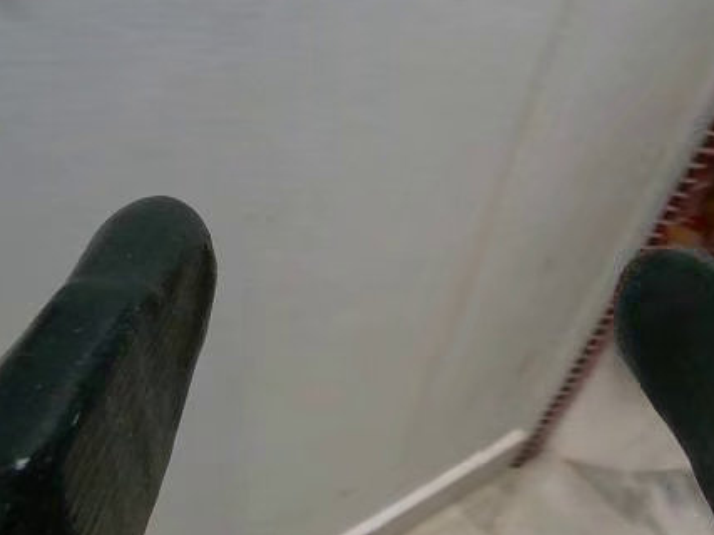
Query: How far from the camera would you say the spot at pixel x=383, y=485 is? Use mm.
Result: 826 mm
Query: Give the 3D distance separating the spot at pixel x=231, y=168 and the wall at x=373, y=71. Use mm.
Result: 96 mm
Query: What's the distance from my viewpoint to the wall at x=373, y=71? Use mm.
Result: 375 mm
